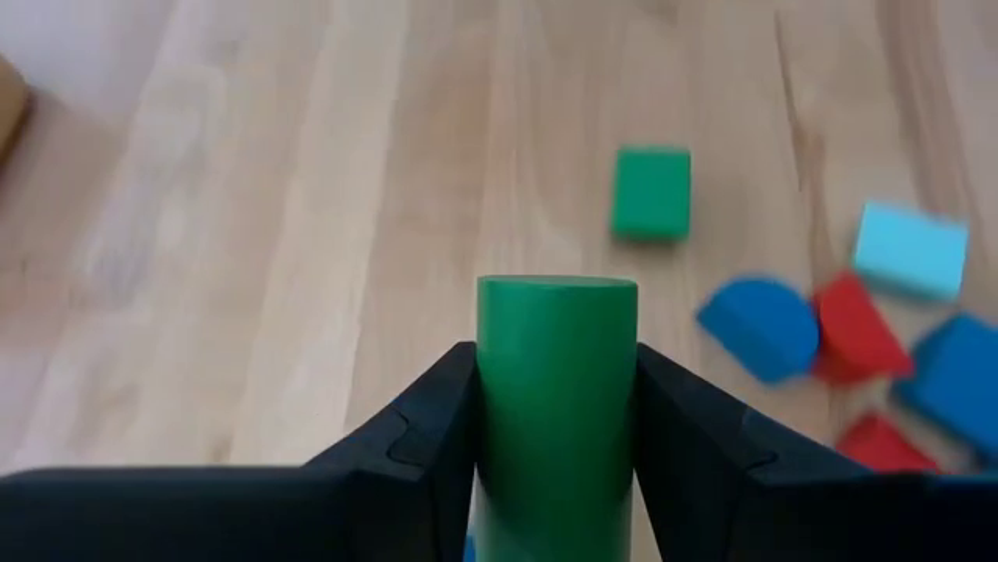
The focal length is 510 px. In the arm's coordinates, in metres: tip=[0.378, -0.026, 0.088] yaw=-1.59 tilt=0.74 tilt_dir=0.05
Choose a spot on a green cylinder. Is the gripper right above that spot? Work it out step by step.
Green cylinder: pixel (555, 320)
Spot straight below the gripper: (549, 373)
Offset right in the picture ≈ 0.001 m
Offset up in the picture ≈ 0.001 m
Picture right, in the arm's axes = (cos(yaw), sin(yaw)) = (cos(-1.59), sin(-1.59)) = (-0.019, -1.000)
Picture up, in the arm's axes = (-sin(yaw), cos(yaw)) = (1.000, -0.019)
Move = offset right × picture right + offset up × picture up = 0.001 × (-0.019, -1.000) + 0.001 × (1.000, -0.019) = (0.001, -0.001) m
Goal = tip + move = (0.378, -0.026) + (0.001, -0.001) = (0.379, -0.027) m
Distance to move = √(0.001² + (-0.001)²) = 0.001 m
Lined up (within 0.02 m)? 0.001 < 0.02, so yes
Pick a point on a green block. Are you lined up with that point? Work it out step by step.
Green block: pixel (652, 169)
Spot straight below the gripper: (549, 373)
Offset right in the picture ≈ 0.046 m
Offset up in the picture ≈ 0.097 m
Picture right, in the arm's axes = (cos(yaw), sin(yaw)) = (cos(-1.59), sin(-1.59)) = (-0.019, -1.000)
Picture up, in the arm's axes = (-sin(yaw), cos(yaw)) = (1.000, -0.019)
Move = offset right × picture right + offset up × picture up = 0.046 × (-0.019, -1.000) + 0.097 × (1.000, -0.019) = (0.096, -0.048) m
Goal = tip + move = (0.378, -0.026) + (0.096, -0.048) = (0.474, -0.074) m
Distance to move = √(0.096² + (-0.048)²) = 0.107 m
Lined up (within 0.02 m)? 0.107 ≥ 0.02, so no
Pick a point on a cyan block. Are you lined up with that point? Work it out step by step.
Cyan block: pixel (909, 256)
Spot straight below the gripper: (549, 373)
Offset right in the picture ≈ 0.137 m
Offset up in the picture ≈ 0.057 m
Picture right, in the arm's axes = (cos(yaw), sin(yaw)) = (cos(-1.59), sin(-1.59)) = (-0.019, -1.000)
Picture up, in the arm's axes = (-sin(yaw), cos(yaw)) = (1.000, -0.019)
Move = offset right × picture right + offset up × picture up = 0.137 × (-0.019, -1.000) + 0.057 × (1.000, -0.019) = (0.054, -0.138) m
Goal = tip + move = (0.378, -0.026) + (0.054, -0.138) = (0.432, -0.164) m
Distance to move = √(0.054² + (-0.138)²) = 0.148 m
Lined up (within 0.02 m)? 0.148 ≥ 0.02, so no
